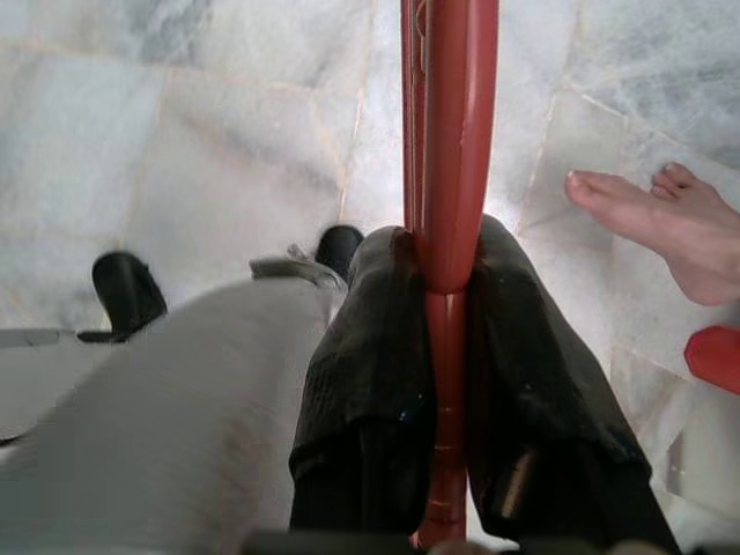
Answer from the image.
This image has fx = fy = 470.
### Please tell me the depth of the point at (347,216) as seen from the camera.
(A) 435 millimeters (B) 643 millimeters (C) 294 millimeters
(B) 643 millimeters

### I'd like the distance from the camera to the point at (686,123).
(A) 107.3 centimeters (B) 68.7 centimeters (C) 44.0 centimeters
(B) 68.7 centimeters

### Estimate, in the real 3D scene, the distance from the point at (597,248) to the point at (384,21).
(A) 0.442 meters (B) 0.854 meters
(A) 0.442 meters

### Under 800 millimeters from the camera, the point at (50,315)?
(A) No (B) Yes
(B) Yes

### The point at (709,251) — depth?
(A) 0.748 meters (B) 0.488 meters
(B) 0.488 meters

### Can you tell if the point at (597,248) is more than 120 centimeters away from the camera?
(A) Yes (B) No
(B) No

